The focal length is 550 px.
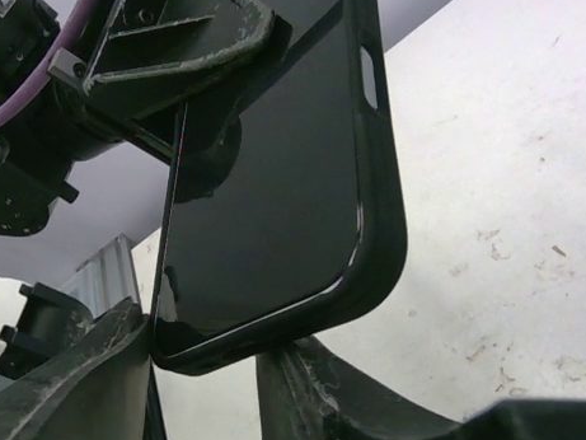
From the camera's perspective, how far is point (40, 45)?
0.266 m

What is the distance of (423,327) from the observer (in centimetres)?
42.9

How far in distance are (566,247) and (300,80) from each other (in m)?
0.340

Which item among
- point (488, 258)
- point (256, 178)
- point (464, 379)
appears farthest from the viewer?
point (488, 258)

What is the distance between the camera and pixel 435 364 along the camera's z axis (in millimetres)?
404

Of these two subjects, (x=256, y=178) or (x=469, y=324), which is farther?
(x=469, y=324)

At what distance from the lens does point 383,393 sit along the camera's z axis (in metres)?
0.090

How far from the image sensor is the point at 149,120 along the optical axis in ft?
0.685

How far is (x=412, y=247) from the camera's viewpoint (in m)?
0.490

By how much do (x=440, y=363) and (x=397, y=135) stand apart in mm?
279

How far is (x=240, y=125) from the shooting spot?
15.2 cm

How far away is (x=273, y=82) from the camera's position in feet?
0.493

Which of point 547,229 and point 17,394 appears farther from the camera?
point 547,229

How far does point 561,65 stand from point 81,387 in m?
0.567

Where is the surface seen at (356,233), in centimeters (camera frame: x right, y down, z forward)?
(1.1, 0.3, 10.4)

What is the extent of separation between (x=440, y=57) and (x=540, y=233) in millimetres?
299

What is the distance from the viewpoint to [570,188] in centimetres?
45.1

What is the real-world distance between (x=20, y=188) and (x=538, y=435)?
12.78 inches

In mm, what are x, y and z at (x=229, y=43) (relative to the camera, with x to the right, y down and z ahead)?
(-19, -52, 166)

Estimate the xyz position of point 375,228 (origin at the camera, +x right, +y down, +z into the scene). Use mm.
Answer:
(15, 2, 104)

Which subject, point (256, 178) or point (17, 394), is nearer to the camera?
point (17, 394)

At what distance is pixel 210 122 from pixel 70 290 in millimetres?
668

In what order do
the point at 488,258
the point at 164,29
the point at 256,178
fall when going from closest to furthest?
the point at 256,178 < the point at 164,29 < the point at 488,258
